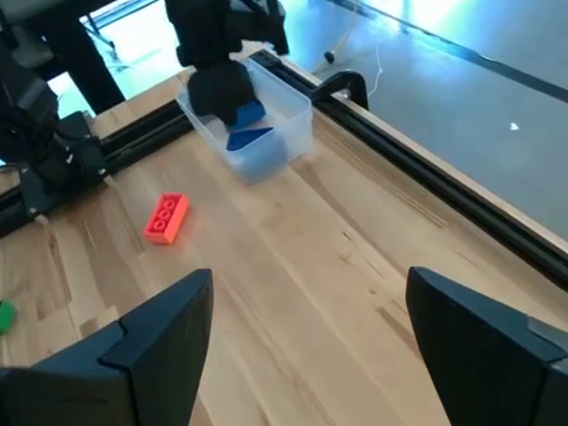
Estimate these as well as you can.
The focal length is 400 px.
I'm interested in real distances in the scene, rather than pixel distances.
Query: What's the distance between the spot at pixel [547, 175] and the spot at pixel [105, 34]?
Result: 3.168 m
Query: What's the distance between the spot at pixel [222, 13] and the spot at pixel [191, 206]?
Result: 0.238 m
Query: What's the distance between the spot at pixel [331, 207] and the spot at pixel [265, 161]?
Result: 0.105 m
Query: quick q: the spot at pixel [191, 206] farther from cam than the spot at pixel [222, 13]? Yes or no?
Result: Yes
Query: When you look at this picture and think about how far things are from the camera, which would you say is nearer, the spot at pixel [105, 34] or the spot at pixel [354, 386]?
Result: The spot at pixel [354, 386]
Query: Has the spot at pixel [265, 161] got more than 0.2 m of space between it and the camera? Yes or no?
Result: Yes
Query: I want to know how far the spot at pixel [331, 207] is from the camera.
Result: 0.478 m
